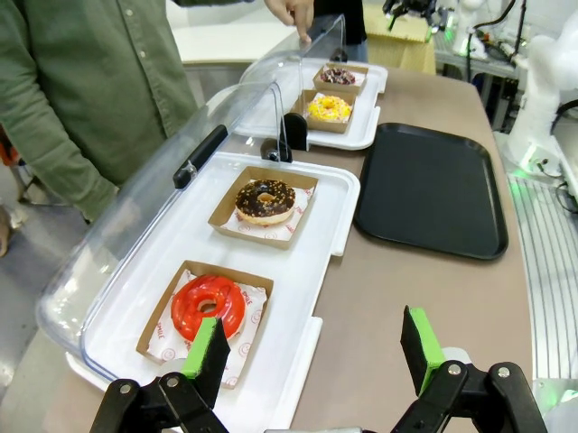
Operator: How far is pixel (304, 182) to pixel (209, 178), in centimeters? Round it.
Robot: 18
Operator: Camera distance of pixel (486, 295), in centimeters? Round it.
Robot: 40
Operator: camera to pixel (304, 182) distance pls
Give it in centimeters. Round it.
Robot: 54
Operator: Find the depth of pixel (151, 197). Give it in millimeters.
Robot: 293
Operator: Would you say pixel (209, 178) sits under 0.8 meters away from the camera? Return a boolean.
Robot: True
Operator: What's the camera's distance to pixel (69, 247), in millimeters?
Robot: 1628
